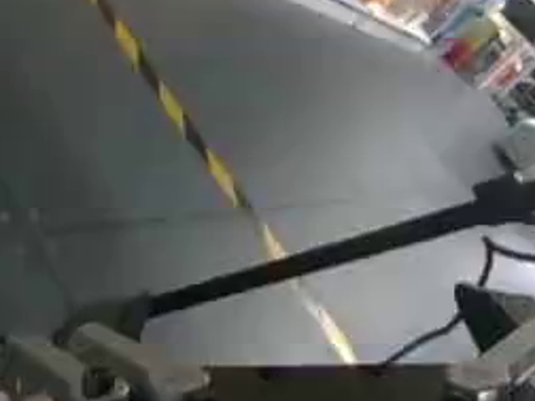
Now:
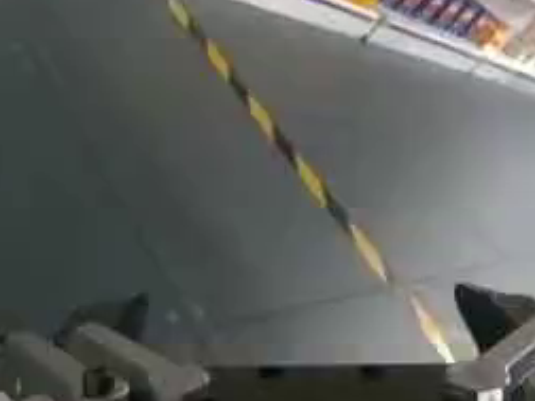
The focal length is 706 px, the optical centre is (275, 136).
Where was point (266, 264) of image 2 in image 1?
[113, 179]
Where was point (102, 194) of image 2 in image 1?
out of view
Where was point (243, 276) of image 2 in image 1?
[86, 189]
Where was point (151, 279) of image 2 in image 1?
out of view
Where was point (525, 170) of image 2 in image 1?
[395, 122]
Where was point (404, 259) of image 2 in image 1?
[258, 189]
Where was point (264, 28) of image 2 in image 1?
out of view
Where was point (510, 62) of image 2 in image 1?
[394, 20]
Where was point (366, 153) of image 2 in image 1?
[234, 89]
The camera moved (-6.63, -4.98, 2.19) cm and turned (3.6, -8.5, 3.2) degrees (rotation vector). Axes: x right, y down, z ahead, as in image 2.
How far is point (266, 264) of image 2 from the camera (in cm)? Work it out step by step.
Match in image 1: (113, 179)
Lens distortion: small
With the camera's turn undone = (113, 179) rotated by (-3.6, 8.5, -3.2) degrees = (224, 228)
Parallax in x = 224 − 266 = -42 px
Pixels from centre = 224 − 275 = -51 px
Depth = (focal length × move right − pixels from centre × move ahead) / parallax = (706 × (-6.63) − (-51) × 2.19) / (-42) = (-4680.78 − (-111.69)) / (-42) = -4569.09 / (-42) = 108.8 cm
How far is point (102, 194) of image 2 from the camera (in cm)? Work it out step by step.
Match in image 1: out of view, so can't triangulate
Depth by eye ≈ 95.6 cm
